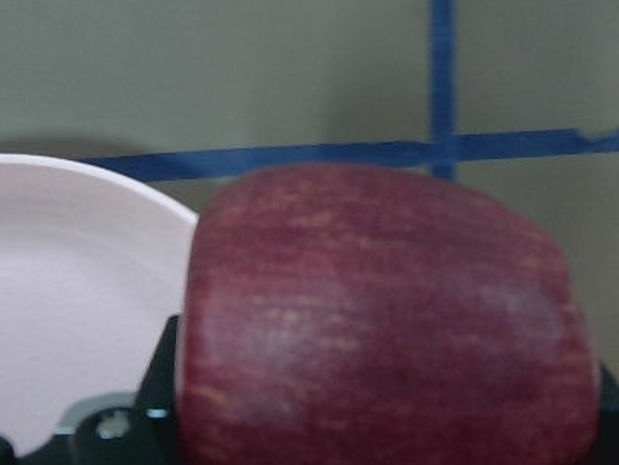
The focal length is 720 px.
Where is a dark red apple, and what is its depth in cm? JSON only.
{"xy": [386, 369], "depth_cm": 10.7}
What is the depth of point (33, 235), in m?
0.243
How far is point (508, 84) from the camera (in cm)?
26.9
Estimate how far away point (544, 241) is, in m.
0.132
